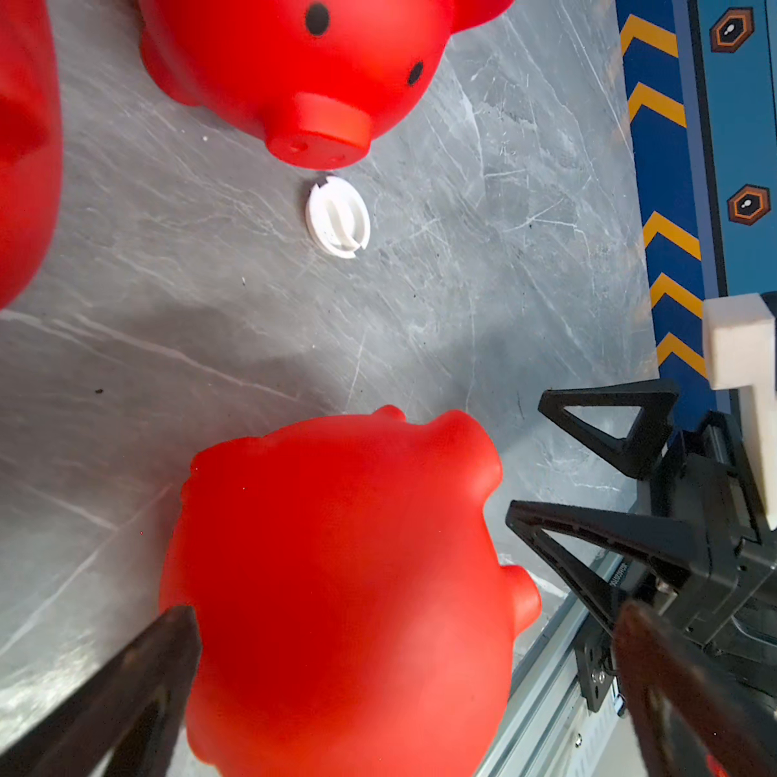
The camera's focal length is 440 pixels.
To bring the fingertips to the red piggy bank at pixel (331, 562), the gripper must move 1.9 centimetres to the left, 0.6 centimetres up and 1.2 centimetres forward.
